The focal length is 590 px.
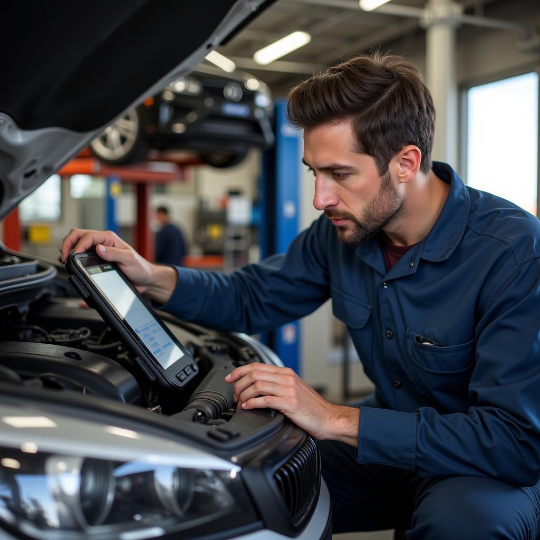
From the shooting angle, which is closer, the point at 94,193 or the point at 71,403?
the point at 71,403

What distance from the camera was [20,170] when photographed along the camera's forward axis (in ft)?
4.73

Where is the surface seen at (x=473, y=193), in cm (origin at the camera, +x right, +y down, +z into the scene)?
(46, -17, 136)

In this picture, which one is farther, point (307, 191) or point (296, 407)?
point (307, 191)

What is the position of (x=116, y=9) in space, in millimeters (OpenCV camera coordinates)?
(-296, -503, 1147)

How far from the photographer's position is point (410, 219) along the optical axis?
134cm

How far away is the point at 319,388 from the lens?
4.20 m

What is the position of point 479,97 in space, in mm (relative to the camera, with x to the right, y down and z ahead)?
(2453, -2026, 6973)

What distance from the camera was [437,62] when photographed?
5664 mm

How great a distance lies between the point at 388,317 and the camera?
4.37 feet

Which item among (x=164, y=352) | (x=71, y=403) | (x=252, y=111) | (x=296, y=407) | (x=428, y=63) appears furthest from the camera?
(x=428, y=63)

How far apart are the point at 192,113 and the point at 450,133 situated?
2.85 meters

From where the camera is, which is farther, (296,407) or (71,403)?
(296,407)

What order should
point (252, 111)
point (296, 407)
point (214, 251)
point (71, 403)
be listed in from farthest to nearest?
point (214, 251) > point (252, 111) > point (296, 407) > point (71, 403)

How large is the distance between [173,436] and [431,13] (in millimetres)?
5719

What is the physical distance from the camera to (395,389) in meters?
1.35

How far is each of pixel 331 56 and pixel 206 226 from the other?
3712mm

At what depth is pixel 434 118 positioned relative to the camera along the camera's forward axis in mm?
1344

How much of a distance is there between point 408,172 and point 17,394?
2.94 feet

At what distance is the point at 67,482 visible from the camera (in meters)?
0.69

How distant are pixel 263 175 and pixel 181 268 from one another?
251 centimetres

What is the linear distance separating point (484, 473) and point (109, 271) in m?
0.84

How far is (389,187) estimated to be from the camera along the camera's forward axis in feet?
4.16
